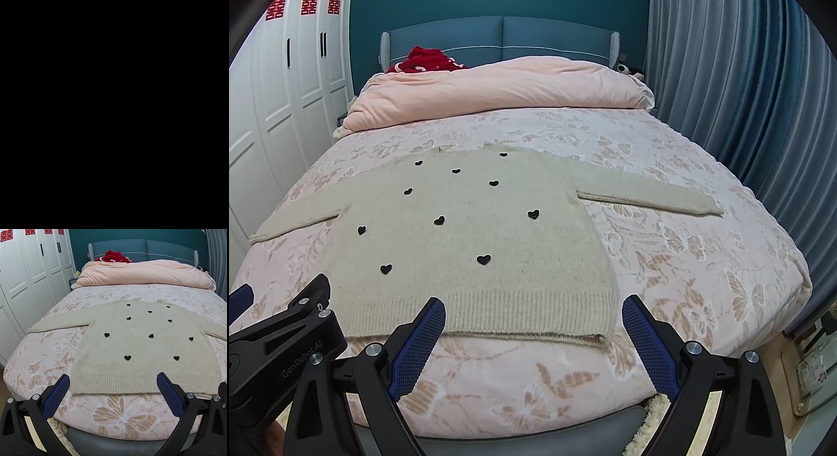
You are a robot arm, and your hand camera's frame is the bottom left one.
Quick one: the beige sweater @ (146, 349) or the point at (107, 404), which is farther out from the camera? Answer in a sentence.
Measured from the camera, the farther of the point at (107, 404) and the beige sweater @ (146, 349) is the beige sweater @ (146, 349).
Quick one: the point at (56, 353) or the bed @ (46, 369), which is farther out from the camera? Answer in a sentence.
Measured from the camera, the farther of the bed @ (46, 369) and the point at (56, 353) is the point at (56, 353).
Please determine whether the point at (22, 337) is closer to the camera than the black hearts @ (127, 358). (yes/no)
No
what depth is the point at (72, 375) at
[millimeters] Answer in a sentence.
The range from the camera to the point at (72, 375) is 292 millimeters.
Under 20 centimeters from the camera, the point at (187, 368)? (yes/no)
No
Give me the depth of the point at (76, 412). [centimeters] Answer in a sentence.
The camera sees the point at (76, 412) at a depth of 22 centimeters.
